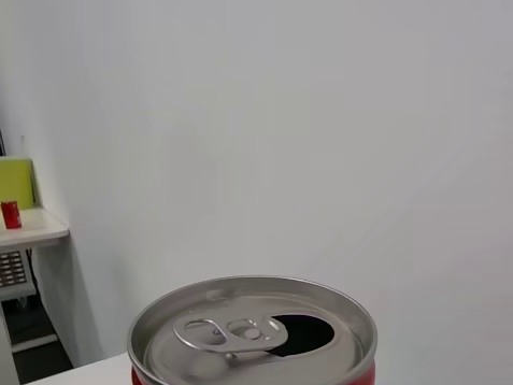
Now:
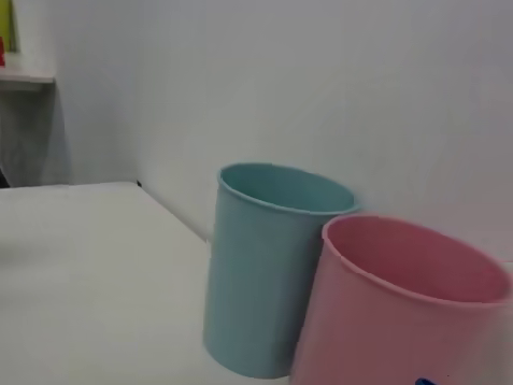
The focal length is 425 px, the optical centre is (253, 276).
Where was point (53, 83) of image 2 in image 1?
[68, 235]
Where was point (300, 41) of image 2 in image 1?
[305, 191]
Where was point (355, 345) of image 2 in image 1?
out of view
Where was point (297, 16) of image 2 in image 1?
[294, 158]
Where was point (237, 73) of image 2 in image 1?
[232, 231]
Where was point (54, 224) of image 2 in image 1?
out of view
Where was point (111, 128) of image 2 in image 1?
[119, 283]
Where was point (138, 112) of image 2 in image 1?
[139, 268]
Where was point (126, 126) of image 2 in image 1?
[131, 282]
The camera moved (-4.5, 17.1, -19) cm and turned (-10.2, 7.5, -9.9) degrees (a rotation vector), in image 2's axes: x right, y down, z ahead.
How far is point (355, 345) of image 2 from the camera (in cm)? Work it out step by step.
Same point in image 1: out of view, so can't triangulate
Estimated depth ≈ 34.3 cm
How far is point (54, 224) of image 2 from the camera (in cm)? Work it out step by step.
Same point in image 1: out of view, so can't triangulate
Estimated depth ≈ 78.3 cm
